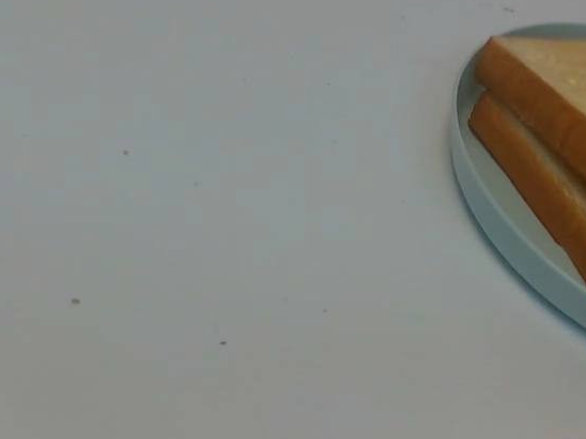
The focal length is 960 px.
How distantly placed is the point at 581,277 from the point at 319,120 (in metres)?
0.105

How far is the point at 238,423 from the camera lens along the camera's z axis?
0.243m

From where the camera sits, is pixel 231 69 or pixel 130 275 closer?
pixel 130 275

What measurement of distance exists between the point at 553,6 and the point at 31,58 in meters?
0.253

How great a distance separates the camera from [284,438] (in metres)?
0.244

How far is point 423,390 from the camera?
268mm

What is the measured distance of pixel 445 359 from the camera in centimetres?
27.9

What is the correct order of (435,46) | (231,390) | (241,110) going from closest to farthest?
(231,390) → (241,110) → (435,46)

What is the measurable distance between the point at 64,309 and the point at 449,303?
0.117m

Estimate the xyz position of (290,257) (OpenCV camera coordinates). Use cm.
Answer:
(-0.1, 1.2, 29.3)

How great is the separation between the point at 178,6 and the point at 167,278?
14.2 centimetres

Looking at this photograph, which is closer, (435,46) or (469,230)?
(469,230)

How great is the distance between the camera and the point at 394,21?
41.3 centimetres

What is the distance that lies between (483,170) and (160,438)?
0.167m

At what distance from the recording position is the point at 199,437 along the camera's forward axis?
0.237 meters

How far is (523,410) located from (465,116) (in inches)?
5.09

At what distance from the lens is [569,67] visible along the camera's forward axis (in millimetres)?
337

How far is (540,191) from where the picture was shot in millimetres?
329

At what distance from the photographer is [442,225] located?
32.4 cm

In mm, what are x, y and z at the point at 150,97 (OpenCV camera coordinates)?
(-49, -41, 331)

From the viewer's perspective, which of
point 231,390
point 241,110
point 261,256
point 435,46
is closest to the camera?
point 231,390

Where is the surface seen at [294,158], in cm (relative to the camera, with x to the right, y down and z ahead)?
(0.1, -2.1, 32.8)
